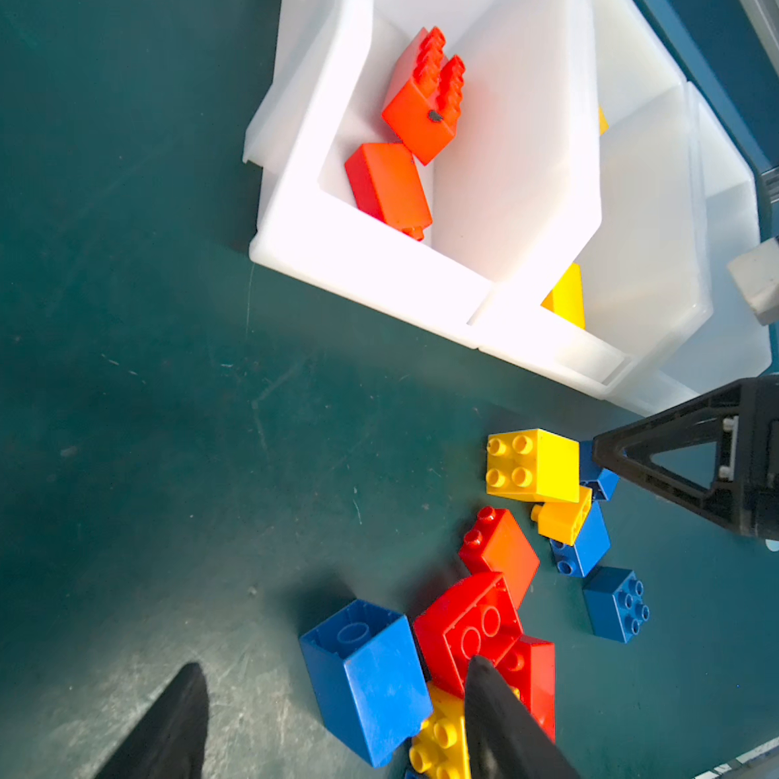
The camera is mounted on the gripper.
Would a coin placed midway between the small blue plastic brick at (357, 651) and the small red lego at (494, 546) be on the right of the small red lego at (494, 546) in the photo?
a. no
b. yes
a. no
Which side of the small red lego at (494, 546), right or left in the camera view, faces away from the small blue plastic brick at (357, 651)?
a. right
b. left
a. right
